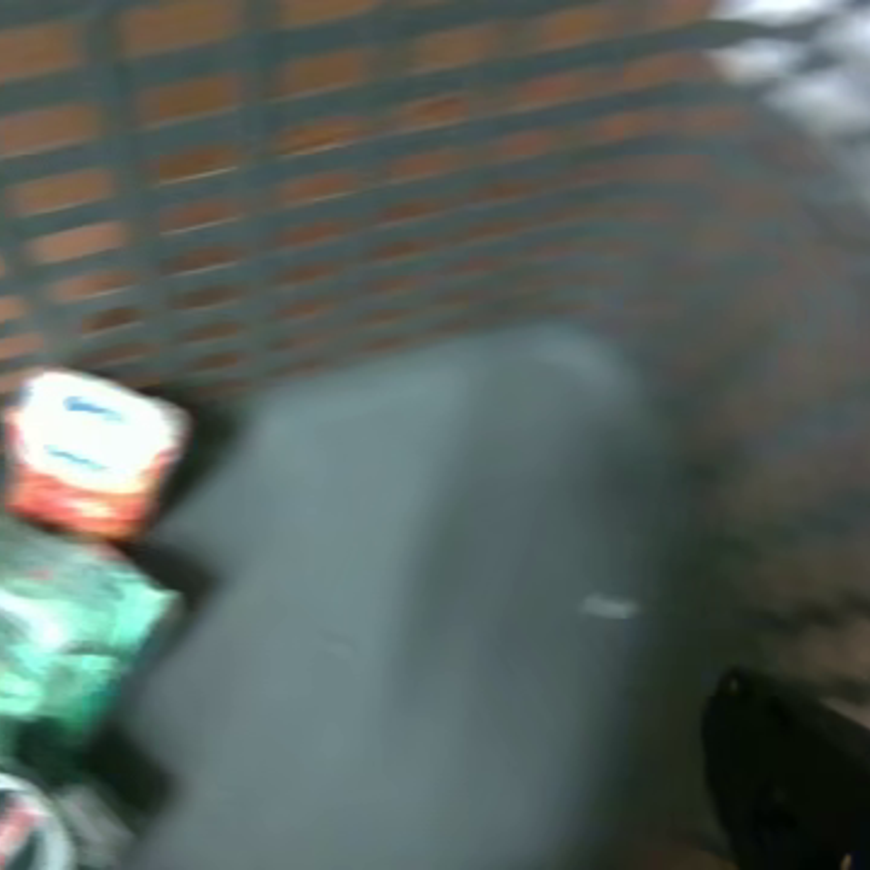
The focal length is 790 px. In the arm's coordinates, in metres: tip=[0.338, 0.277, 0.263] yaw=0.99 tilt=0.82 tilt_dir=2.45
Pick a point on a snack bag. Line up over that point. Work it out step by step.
Snack bag: at (97, 436)
Spot straight below the gripper: (245, 723)
Gap right in the picture ≈ -0.061 m
Gap up in the picture ≈ 0.098 m
Picture right, in the arm's axes = (cos(yaw), sin(yaw)) = (cos(0.99), sin(0.99)) = (0.549, 0.836)
Picture up, in the arm's axes = (-sin(yaw), cos(yaw)) = (-0.836, 0.549)
Move = gap right × picture right + gap up × picture up = -0.061 × (0.549, 0.836) + 0.098 × (-0.836, 0.549) = (-0.115, 0.003) m
Target = tip + move = (0.338, 0.277) + (-0.115, 0.003) = (0.223, 0.280) m
Distance to move = √((-0.115)² + 0.003²) = 0.115 m
Lined up before moving (within 0.02 m)? 0.115 ≥ 0.02, so no
